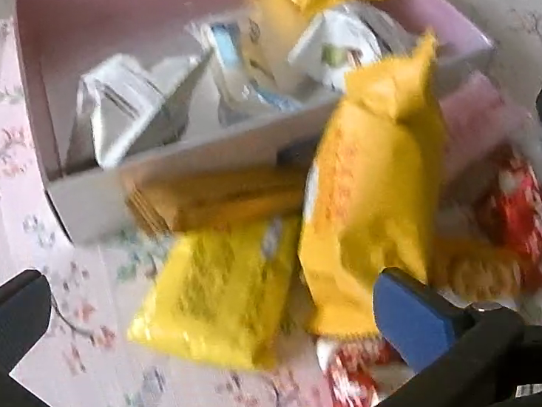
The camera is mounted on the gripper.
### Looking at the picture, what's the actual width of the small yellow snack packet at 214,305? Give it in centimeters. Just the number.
5.3

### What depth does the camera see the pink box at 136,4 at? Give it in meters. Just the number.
0.399

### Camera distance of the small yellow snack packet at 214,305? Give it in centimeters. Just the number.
21.7

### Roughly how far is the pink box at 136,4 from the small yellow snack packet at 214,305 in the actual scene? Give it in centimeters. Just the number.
25.4

